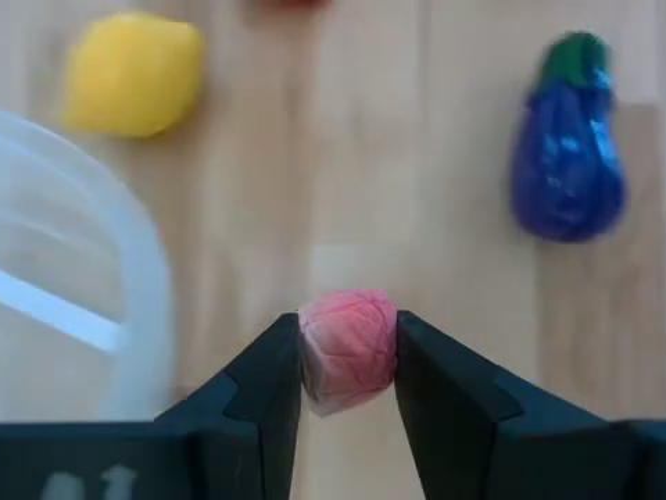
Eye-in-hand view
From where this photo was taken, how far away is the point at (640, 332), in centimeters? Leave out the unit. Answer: 17.1
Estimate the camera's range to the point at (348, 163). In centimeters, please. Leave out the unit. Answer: 18.4
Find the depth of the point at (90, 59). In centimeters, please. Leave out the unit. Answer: 15.5
